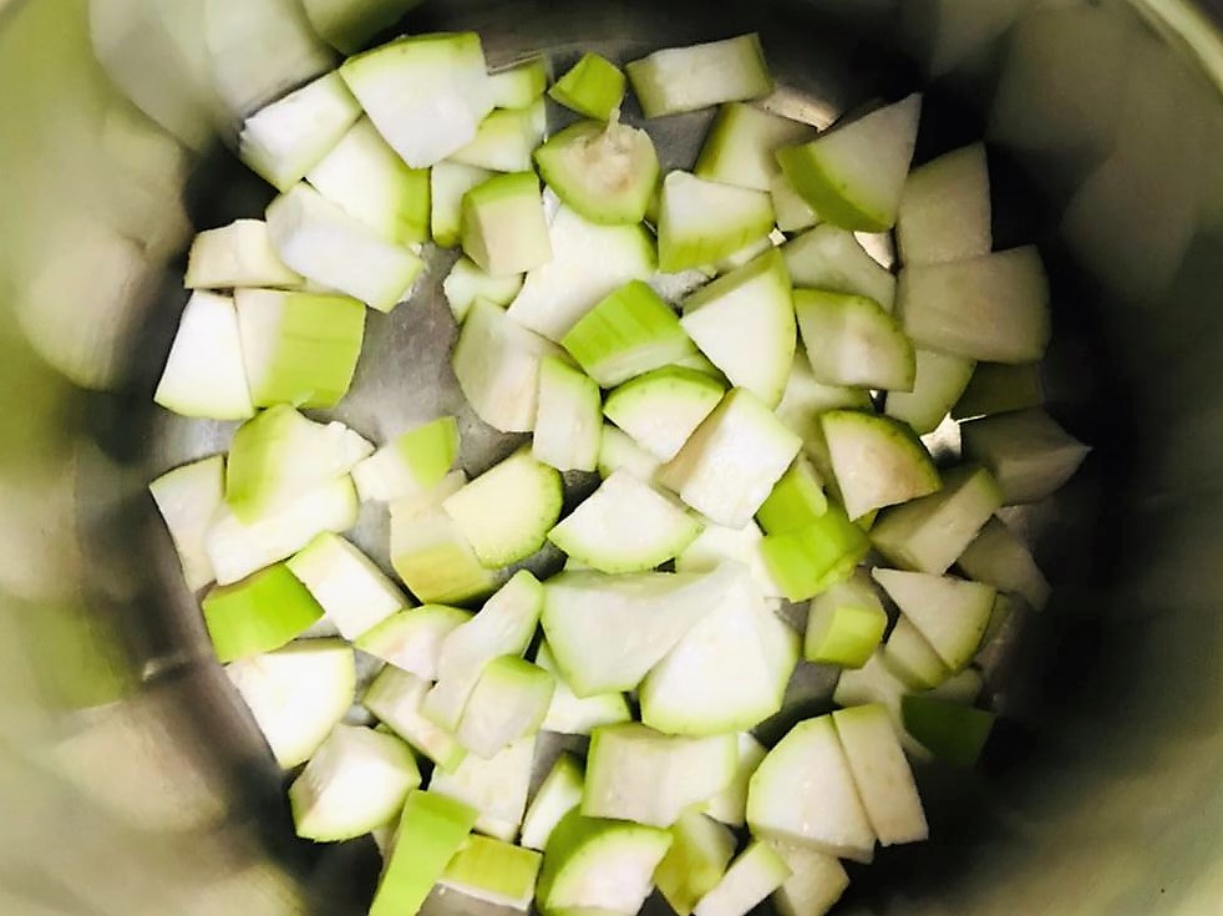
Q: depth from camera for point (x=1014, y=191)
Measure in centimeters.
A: 37.1 cm
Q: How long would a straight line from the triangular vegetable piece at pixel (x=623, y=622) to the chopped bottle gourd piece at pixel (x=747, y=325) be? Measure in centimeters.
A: 6.5 cm
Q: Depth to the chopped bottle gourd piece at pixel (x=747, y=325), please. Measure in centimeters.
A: 35.2 cm
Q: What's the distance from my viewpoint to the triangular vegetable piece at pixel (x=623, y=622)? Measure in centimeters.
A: 35.2 cm
